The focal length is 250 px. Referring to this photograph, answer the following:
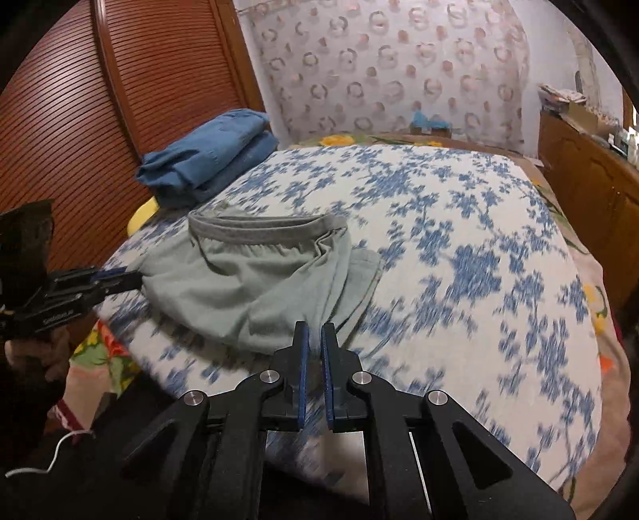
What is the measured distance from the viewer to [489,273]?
0.548ft

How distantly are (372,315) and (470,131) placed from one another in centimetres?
211.1

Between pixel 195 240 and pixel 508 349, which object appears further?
pixel 195 240

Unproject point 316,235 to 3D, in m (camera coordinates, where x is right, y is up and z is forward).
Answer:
(0.003, 0.025, 0.204)

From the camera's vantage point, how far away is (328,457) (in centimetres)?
10.7

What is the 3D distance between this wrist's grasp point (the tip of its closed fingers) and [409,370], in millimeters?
66

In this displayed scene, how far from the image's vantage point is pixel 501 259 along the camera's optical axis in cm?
17.3

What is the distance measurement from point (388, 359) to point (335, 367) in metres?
0.072

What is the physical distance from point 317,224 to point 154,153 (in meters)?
0.412

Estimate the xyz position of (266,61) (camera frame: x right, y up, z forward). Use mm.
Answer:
(-426, 1888, 1662)

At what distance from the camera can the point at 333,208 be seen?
0.283 metres

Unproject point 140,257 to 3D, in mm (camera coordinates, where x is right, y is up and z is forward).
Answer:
(-178, 9, 209)

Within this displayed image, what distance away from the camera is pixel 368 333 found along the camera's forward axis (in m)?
0.161

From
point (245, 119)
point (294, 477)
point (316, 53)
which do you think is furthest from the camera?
point (316, 53)

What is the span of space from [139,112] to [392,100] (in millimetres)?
1804

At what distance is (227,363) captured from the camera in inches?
6.50

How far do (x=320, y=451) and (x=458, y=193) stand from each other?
299 millimetres

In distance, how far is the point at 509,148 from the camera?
1.358 meters

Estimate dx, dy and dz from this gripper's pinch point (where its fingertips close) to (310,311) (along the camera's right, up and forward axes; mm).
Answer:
(-3, 7, 27)

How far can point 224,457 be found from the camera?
0.044 metres

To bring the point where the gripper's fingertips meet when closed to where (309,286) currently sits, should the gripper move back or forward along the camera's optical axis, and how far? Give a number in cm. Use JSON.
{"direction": "forward", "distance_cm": 4.4}

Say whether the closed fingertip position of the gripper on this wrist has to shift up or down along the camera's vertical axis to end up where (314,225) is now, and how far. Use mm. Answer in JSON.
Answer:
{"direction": "up", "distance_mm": 69}

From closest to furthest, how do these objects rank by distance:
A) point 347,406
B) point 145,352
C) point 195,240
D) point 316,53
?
point 347,406
point 145,352
point 195,240
point 316,53

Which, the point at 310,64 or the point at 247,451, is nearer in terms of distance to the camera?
the point at 247,451

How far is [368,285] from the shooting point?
0.177 metres

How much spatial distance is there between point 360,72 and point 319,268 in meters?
2.098

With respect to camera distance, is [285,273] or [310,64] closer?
[285,273]
